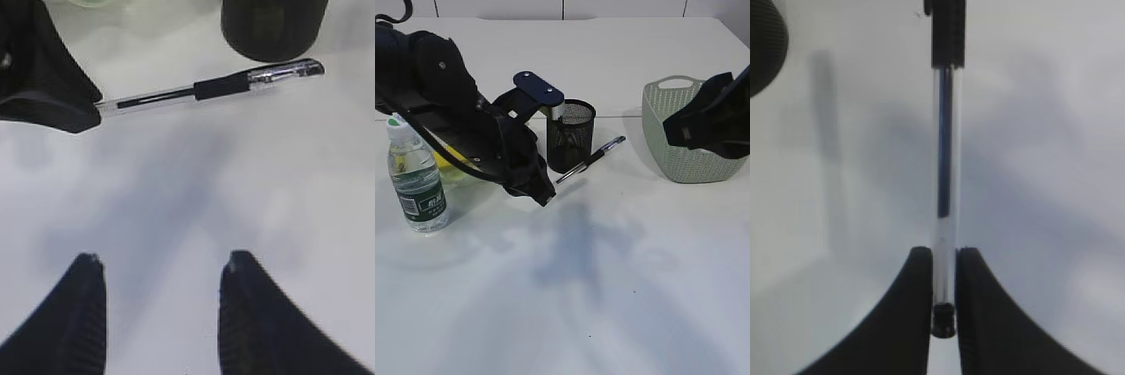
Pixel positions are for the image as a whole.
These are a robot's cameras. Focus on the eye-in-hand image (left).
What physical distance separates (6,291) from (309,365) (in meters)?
0.334

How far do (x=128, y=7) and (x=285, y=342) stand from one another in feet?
1.420

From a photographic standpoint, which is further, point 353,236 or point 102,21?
point 102,21

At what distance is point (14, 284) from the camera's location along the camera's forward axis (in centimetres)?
38.3

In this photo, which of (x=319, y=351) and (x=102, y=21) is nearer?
(x=319, y=351)

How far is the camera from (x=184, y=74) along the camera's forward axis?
447 millimetres

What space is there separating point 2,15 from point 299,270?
0.247 metres

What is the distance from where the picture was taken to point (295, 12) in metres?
0.398

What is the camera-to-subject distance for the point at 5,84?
0.247 meters

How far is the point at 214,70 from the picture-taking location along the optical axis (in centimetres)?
44.9

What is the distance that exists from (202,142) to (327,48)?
130 millimetres

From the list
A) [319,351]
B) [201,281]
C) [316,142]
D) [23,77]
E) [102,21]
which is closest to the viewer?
[319,351]

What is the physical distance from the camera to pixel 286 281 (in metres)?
0.381

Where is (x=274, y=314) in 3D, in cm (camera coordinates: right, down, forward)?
(1.4, 2.0, 9.2)

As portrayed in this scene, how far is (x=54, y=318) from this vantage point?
9.0 centimetres

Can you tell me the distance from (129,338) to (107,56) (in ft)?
0.723

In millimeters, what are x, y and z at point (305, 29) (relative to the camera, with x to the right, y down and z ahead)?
(88, -117, 424)

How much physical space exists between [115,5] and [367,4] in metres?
0.210

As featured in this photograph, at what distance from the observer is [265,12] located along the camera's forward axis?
0.399m

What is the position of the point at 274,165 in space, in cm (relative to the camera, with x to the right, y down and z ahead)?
(6.2, -1.6, 41.5)

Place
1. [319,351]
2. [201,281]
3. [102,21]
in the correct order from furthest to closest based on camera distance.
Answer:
[102,21]
[201,281]
[319,351]

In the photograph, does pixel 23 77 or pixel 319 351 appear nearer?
pixel 319 351

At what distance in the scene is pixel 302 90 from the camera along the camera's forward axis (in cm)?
44.0
